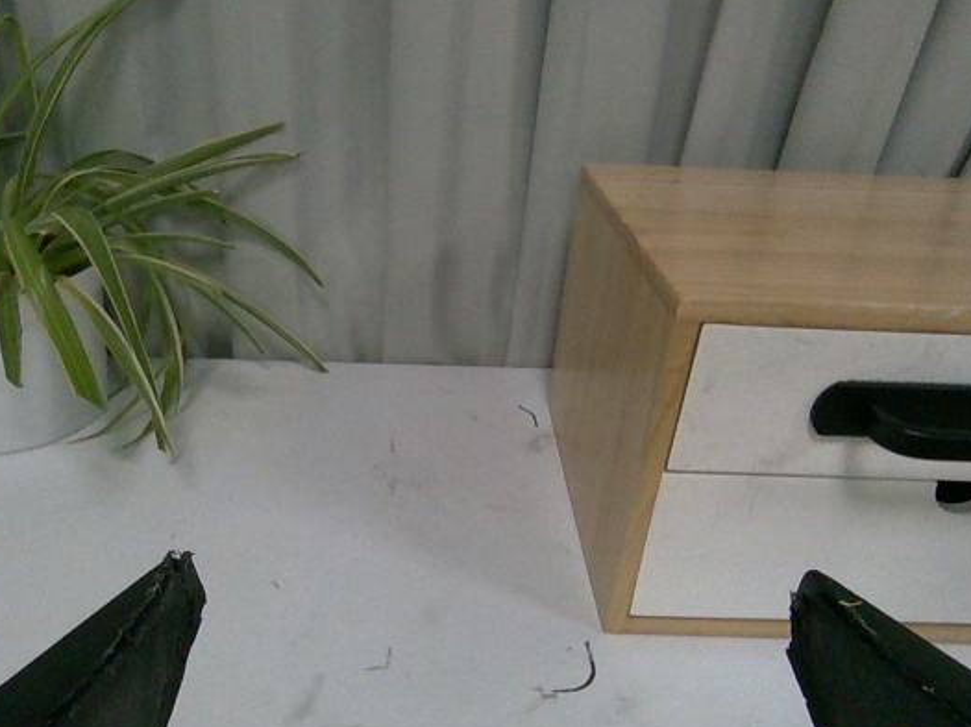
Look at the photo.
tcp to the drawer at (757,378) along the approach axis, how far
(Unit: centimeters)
22.1 centimeters

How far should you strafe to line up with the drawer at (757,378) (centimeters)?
14.7 centimeters right

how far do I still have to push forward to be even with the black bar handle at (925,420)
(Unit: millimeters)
202 millimeters

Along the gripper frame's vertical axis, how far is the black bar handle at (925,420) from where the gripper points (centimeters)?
9.9 centimeters down

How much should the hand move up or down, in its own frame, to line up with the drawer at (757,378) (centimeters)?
8.7 centimeters down

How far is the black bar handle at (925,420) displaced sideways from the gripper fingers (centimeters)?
21.8 centimeters right

